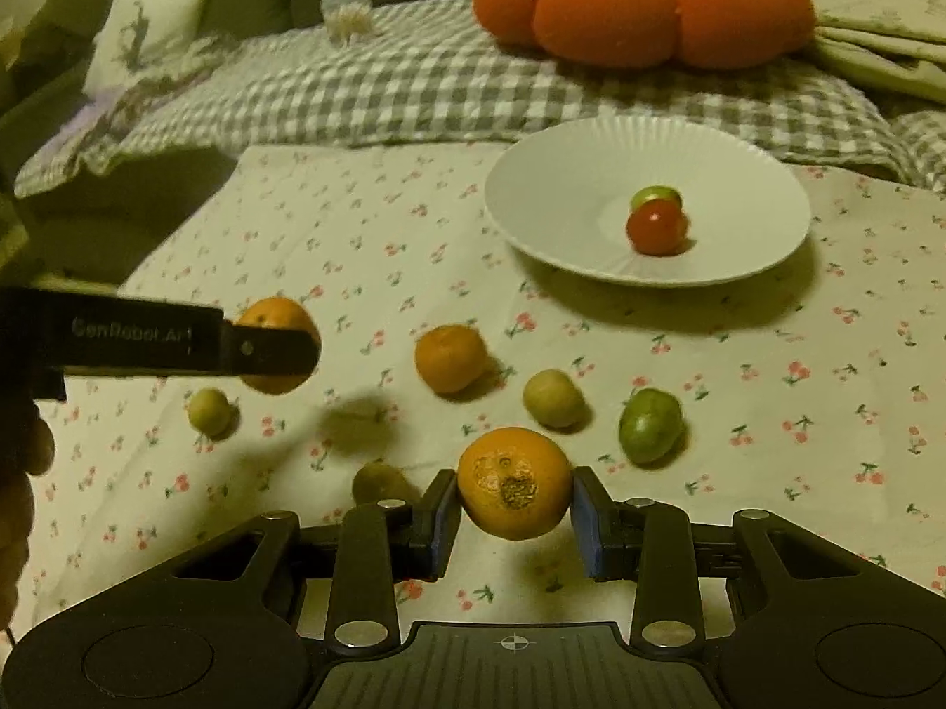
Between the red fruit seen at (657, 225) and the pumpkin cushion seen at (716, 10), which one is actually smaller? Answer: the red fruit
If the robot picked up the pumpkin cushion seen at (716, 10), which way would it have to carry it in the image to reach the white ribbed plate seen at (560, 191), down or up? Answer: down
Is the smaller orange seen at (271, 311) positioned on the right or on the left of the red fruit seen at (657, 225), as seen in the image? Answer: left
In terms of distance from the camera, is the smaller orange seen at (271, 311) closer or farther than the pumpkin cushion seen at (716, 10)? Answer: closer
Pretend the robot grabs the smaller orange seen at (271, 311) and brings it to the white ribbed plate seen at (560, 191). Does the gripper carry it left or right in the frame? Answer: right
